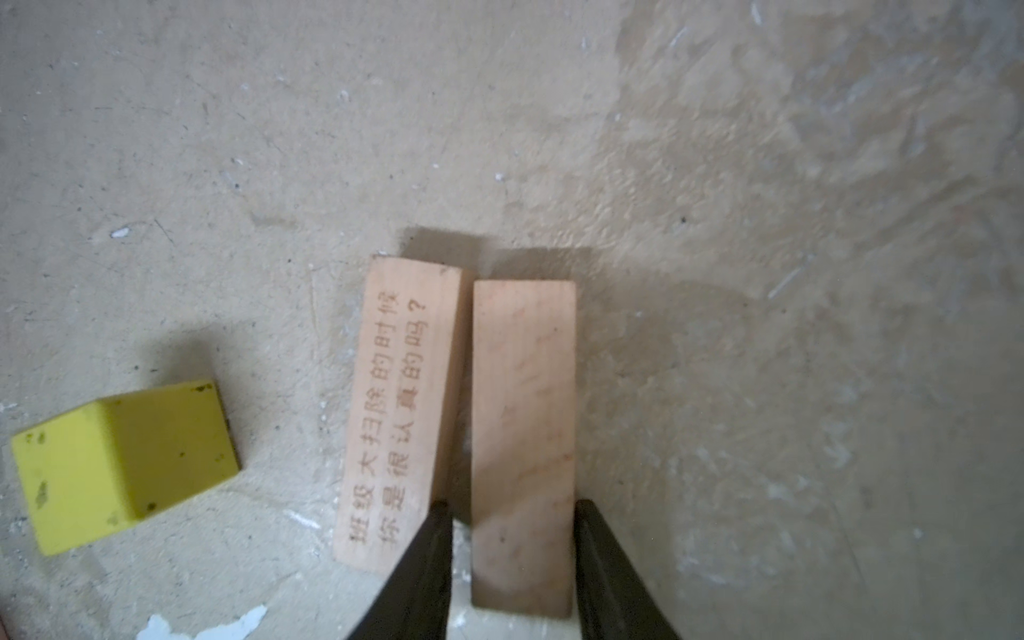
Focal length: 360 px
A string stretched from the engraved wood bar @ column 396, row 409 to the blank wood bar @ column 523, row 443 would measure thirty-three millimetres.
The width of the engraved wood bar @ column 396, row 409 is twenty-six millimetres.
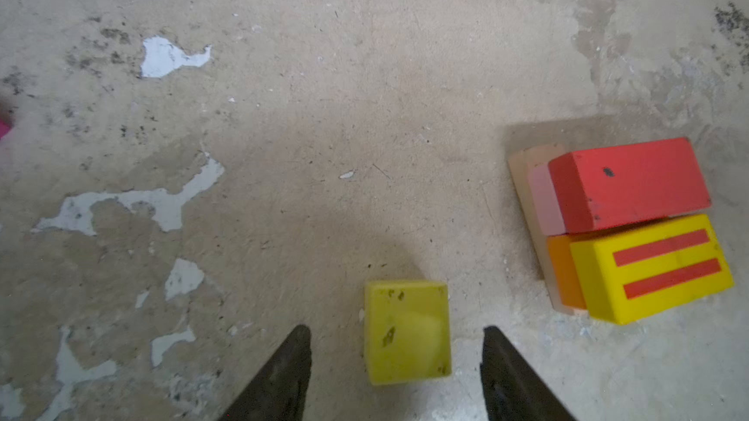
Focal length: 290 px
A string stretched from the orange block @ column 563, row 272 to the cube @ column 407, row 332 would measure seventy-three millimetres.
The width of the cube @ column 407, row 332 is thirty-one millimetres.
